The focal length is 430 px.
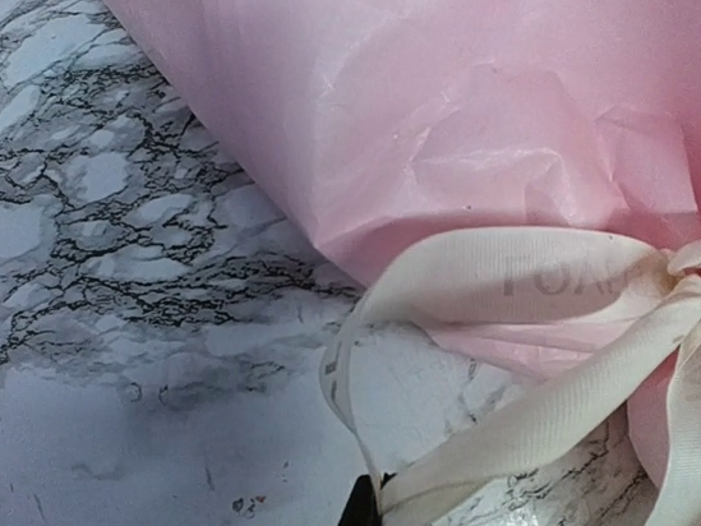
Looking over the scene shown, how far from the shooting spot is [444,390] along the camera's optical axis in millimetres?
137

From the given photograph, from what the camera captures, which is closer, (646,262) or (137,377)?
(646,262)

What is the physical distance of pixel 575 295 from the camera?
0.107 metres

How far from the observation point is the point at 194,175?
151 millimetres

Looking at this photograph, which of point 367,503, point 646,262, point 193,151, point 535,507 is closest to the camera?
point 367,503

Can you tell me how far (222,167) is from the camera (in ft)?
0.503

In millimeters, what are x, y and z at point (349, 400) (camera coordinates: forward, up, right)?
(131, -43, -1)

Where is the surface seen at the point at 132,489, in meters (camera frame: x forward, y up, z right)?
(0.116, -0.073, -0.073)

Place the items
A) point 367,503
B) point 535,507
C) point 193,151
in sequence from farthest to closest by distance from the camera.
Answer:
1. point 193,151
2. point 535,507
3. point 367,503

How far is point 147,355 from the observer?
13.0 centimetres

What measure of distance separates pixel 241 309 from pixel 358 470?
0.211 ft

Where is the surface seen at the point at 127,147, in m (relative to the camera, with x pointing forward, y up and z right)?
(0.152, 0.046, -0.089)

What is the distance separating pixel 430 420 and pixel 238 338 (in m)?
0.068

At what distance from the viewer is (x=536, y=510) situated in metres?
0.126

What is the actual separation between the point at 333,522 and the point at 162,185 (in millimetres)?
131

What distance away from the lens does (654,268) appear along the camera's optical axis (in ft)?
0.342

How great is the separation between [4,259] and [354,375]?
0.143 m

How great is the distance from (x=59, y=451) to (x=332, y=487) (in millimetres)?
95

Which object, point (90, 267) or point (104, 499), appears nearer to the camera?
point (104, 499)

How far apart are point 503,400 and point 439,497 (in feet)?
0.232

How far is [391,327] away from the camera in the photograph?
142 millimetres

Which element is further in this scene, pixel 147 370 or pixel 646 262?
pixel 147 370

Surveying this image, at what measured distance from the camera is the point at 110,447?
0.119m
